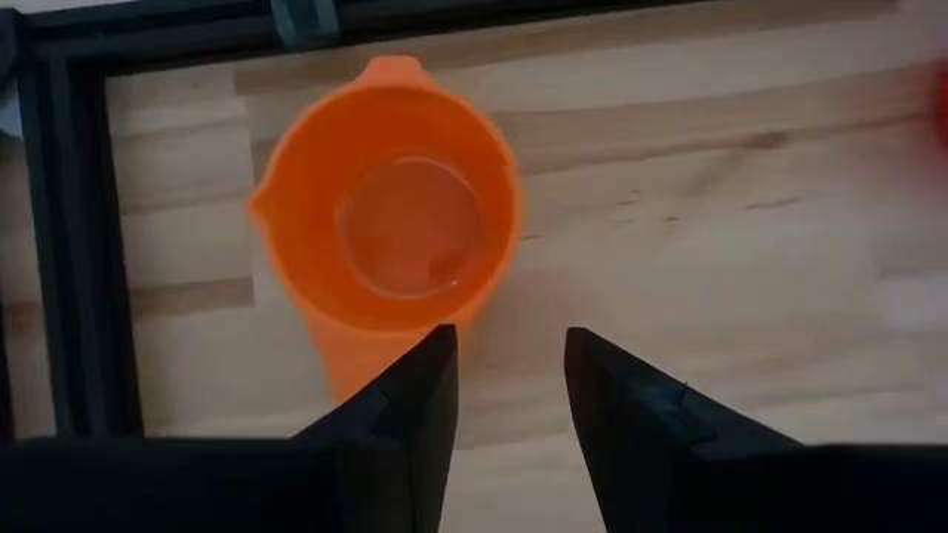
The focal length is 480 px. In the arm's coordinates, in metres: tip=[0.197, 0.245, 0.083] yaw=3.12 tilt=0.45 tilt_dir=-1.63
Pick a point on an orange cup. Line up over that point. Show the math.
Orange cup: at (387, 199)
Where the gripper would land: (498, 339)
Offset right in the image: about -0.047 m
Offset up in the image: about 0.060 m
Image right, in the arm's axes = (cos(yaw), sin(yaw)) = (cos(3.12), sin(3.12)) = (-1.000, 0.022)
Image up, in the arm's axes = (-sin(yaw), cos(yaw)) = (-0.022, -1.000)
Move = offset right * image right + offset up * image up = -0.047 * (-1.000, 0.022) + 0.060 * (-0.022, -1.000) = (0.046, -0.061) m
Target = tip + move = (0.197, 0.245) + (0.046, -0.061) = (0.243, 0.184) m
Distance to move = sqrt(0.046^2 + (-0.061)^2) = 0.076 m
Lined up already (within 0.02 m)? 0.076 >= 0.02, so no
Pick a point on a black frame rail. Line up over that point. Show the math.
Black frame rail: at (70, 46)
Where the gripper would land: (498, 339)
Offset right in the image: about -0.173 m
Offset up in the image: about 0.118 m
Image right, in the arm's axes = (cos(yaw), sin(yaw)) = (cos(3.12), sin(3.12)) = (-1.000, 0.022)
Image up, in the arm's axes = (-sin(yaw), cos(yaw)) = (-0.022, -1.000)
Move = offset right * image right + offset up * image up = -0.173 * (-1.000, 0.022) + 0.118 * (-0.022, -1.000) = (0.170, -0.122) m
Target = tip + move = (0.197, 0.245) + (0.170, -0.122) = (0.367, 0.123) m
Distance to move = sqrt(0.170^2 + (-0.122)^2) = 0.209 m
Lined up already (within 0.02 m)? 0.209 >= 0.02, so no
